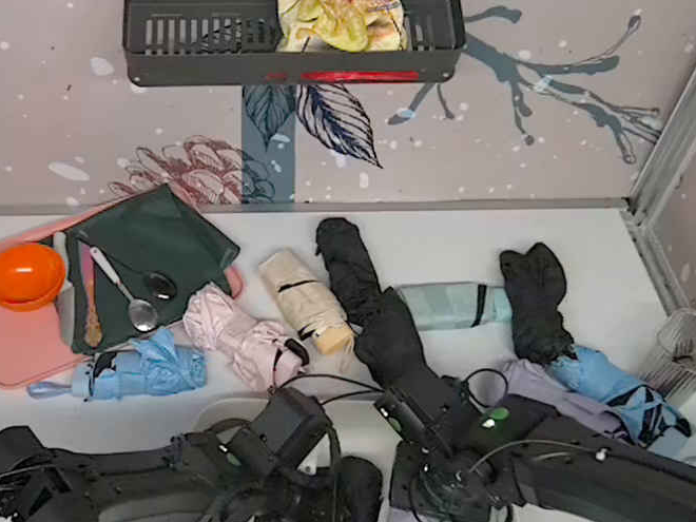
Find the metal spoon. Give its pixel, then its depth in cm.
(142, 314), 110.0 cm
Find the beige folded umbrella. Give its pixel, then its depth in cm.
(301, 298), 106.7 cm
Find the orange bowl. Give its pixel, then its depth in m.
(21, 277), 1.090 m
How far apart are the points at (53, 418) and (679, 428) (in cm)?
78.8
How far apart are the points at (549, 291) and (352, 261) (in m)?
0.275
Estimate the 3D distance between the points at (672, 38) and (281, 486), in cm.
85.2
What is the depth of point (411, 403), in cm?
69.7
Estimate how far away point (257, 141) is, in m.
1.203
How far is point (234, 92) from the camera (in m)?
1.129
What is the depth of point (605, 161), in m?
1.230
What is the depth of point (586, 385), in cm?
97.6
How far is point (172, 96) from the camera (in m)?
1.140
